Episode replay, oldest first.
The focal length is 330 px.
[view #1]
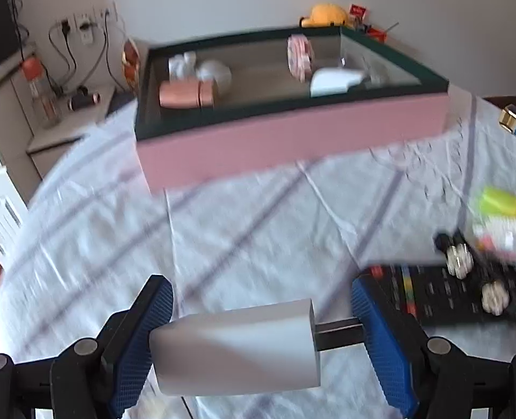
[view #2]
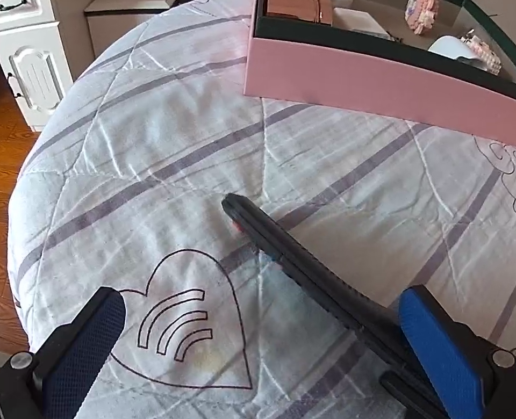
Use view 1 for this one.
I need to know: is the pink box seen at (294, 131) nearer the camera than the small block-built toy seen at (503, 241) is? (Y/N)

N

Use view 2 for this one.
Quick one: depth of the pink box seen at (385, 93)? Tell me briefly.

Maybe 20.9 cm.

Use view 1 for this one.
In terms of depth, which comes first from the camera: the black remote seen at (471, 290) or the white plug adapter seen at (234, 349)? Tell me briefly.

The nearer one is the white plug adapter.

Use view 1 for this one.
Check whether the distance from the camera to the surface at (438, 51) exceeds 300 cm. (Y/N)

N

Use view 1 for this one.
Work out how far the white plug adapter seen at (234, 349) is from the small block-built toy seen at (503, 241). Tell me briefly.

Best guess: 17.4 cm.

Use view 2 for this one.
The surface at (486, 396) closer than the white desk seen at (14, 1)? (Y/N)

Y

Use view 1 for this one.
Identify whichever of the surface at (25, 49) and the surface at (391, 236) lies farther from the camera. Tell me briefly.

The surface at (25, 49) is the more distant one.

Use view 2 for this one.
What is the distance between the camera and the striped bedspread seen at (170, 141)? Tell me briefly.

Maybe 18.2 cm.

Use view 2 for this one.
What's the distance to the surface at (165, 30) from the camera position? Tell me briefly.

About 24.8 cm.

